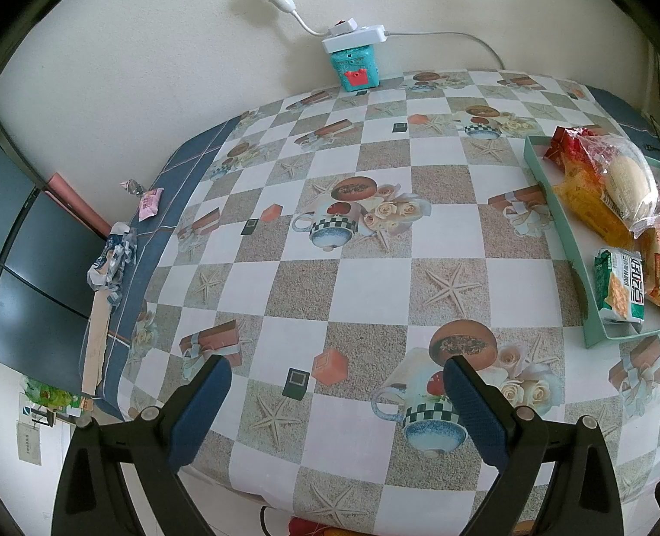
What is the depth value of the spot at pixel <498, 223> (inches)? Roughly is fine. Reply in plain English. Approximately 8in.
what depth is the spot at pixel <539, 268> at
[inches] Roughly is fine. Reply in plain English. Its depth is about 7in.
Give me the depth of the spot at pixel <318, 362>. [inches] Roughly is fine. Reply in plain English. Roughly 8in.
